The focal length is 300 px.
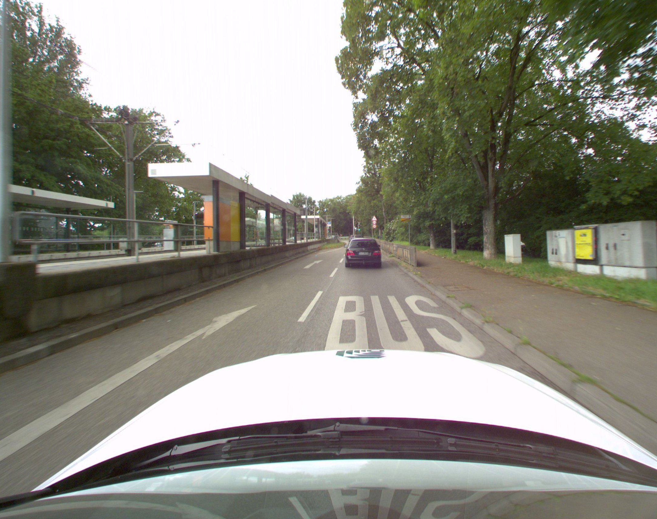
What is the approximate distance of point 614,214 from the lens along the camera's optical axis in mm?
11469

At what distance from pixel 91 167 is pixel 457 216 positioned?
30477 millimetres

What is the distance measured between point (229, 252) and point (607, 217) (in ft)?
50.8

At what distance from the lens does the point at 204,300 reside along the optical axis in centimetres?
761

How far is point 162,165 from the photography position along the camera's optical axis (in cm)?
966

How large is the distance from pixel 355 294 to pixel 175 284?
4.58 metres

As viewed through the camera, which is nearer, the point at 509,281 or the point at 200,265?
the point at 509,281

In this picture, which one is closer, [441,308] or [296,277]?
[441,308]

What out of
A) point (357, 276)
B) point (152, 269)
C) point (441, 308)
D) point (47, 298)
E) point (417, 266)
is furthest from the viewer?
point (417, 266)

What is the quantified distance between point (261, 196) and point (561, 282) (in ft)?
40.5

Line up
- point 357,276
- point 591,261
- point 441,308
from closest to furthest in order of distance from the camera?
point 441,308 < point 591,261 < point 357,276

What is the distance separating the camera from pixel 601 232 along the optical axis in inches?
290

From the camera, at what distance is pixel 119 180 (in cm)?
4256

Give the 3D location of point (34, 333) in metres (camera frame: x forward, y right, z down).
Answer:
(4.73, -4.14, 1.01)

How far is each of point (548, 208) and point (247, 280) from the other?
55.9 feet

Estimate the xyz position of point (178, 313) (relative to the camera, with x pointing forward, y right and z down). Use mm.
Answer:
(6431, -2986, 1061)

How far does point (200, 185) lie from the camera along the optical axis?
36.4ft

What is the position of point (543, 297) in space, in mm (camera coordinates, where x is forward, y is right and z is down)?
(5747, 4407, 776)

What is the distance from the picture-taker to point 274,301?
7302mm

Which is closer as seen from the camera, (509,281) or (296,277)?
(509,281)

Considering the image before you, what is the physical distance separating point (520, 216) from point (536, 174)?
2359 millimetres

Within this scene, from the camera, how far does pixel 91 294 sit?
563cm

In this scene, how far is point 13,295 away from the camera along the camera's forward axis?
4.37m
